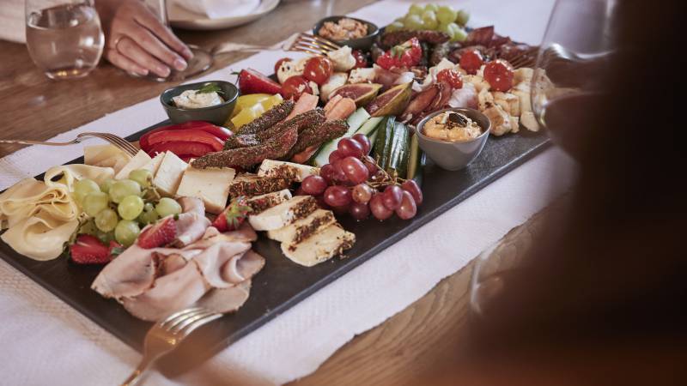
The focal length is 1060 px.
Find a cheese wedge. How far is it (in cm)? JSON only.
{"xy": [319, 246], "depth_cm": 92.0}
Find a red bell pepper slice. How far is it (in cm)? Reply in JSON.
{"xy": [185, 126], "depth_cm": 108.1}
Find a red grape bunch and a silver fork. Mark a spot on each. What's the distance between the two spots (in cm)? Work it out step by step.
Red grape bunch: pixel (361, 184), depth: about 95.3 cm
Silver fork: pixel (286, 45), depth: about 134.4 cm
Gap across the image: about 20.1 cm
Depth gap = 134.4 - 95.3 = 39.1 cm
Distance = sqrt(gap across the image^2 + depth gap^2) = sqrt(20.1^2 + 39.1^2) = 44.0 cm
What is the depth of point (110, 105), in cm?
124.1
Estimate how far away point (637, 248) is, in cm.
52.5
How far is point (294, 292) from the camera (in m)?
0.877
